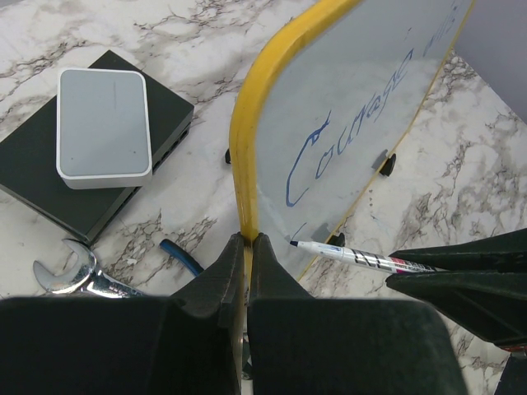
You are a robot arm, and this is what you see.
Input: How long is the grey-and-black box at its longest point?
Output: ~4.2 inches
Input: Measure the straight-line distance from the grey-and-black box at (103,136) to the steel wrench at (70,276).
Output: ~5.0 inches
